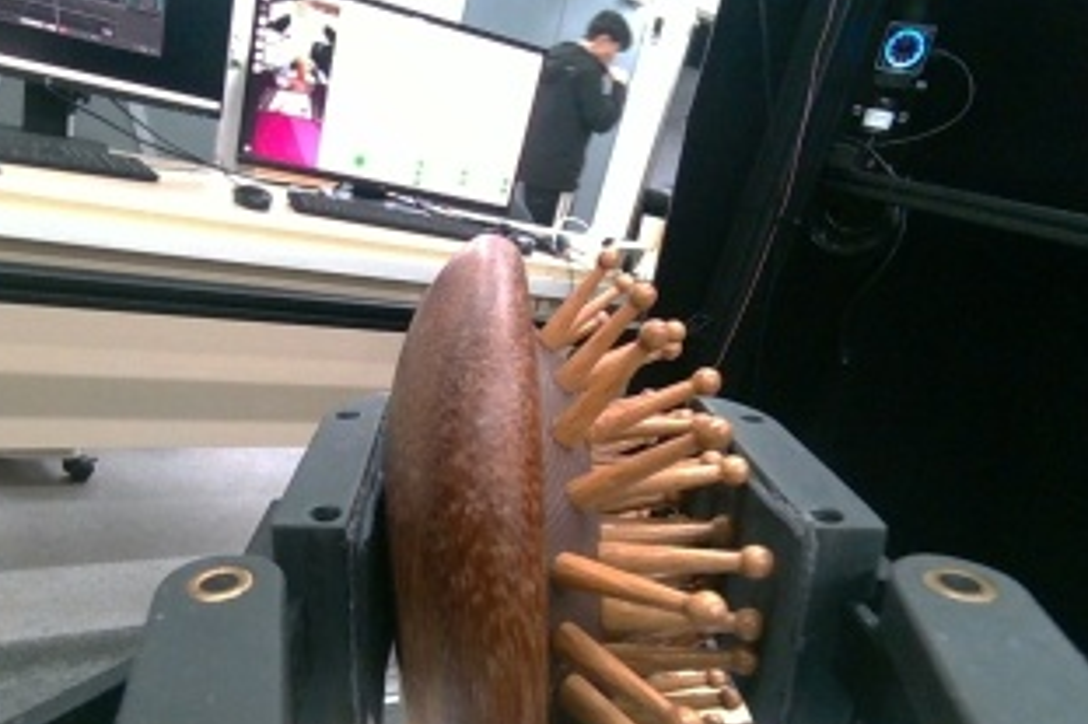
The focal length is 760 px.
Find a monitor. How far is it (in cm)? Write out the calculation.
Position in the image: (390, 92)
Edge pixels: (248, 70), (526, 129)
Size in pixels = √((526 - 248)² + (129 - 70)²) = 284 px
True size ≈ 60.4 cm
Depth = focal length · true size / size in pixels = 760 · 60.4 / 284 = 161.6 cm
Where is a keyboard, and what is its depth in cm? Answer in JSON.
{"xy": [369, 211], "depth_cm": 151.4}
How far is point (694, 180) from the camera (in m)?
1.25
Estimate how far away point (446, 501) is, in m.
0.07
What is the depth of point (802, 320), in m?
1.36
